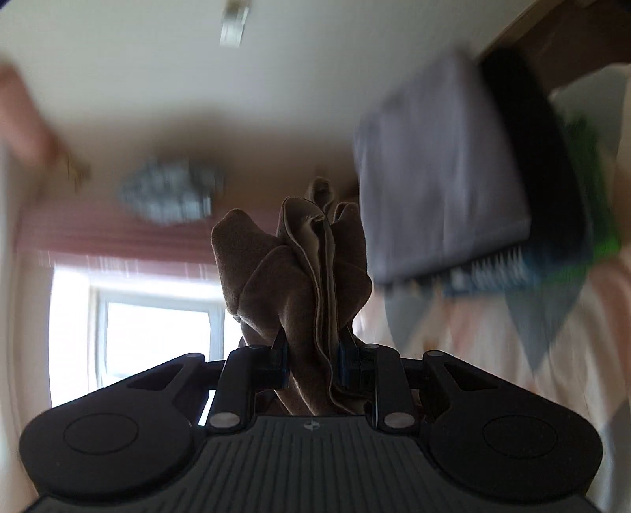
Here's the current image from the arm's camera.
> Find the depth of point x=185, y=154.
Roughly 5.7 ft
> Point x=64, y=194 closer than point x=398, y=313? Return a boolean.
False
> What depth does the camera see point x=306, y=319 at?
Roughly 0.4 ft
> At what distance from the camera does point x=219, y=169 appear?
Roughly 5.7 ft
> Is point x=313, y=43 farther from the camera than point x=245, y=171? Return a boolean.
False
